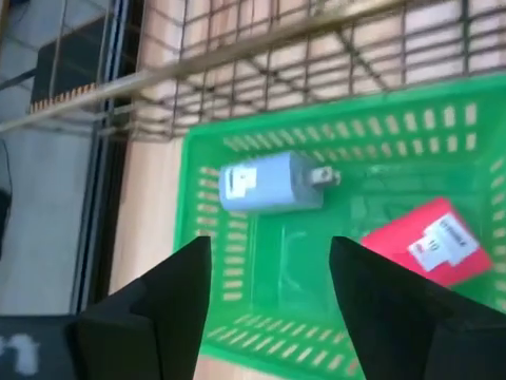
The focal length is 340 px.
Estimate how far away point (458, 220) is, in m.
0.132
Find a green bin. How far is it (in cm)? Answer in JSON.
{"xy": [447, 140], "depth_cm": 14.7}
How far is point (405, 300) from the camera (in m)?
0.066
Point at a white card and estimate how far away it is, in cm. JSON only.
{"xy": [462, 244], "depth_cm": 13.0}
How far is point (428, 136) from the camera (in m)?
0.148
